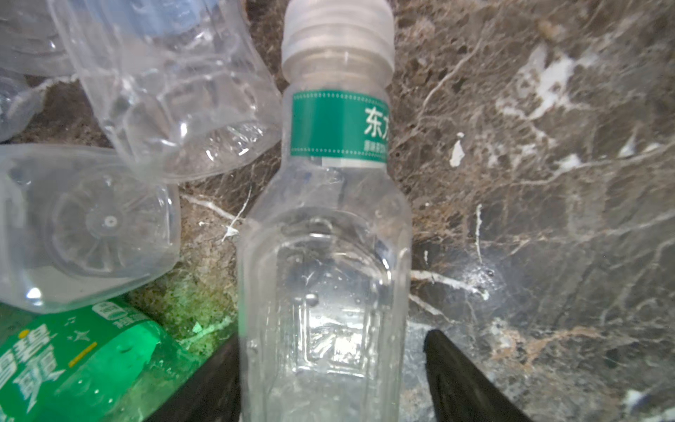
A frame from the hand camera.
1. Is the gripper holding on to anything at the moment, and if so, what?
A clear plastic bottle
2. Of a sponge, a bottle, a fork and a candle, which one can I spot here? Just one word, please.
Bottle
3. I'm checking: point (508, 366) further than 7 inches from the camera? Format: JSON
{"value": false}
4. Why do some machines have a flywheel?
A flywheel stores rotational energy, which helps keep the machine's speed steady.
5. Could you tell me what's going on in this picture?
Dark gripper fingers are at a clear, white-capped plastic bottle with a green neck label, with more clear bottles and a green one beside it on a brown marbled surface.
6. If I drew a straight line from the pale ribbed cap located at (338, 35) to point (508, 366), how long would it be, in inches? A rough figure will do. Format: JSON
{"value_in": 6}
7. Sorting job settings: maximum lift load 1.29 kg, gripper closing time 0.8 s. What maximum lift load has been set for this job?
The maximum lift load is set to 1.29 kg.
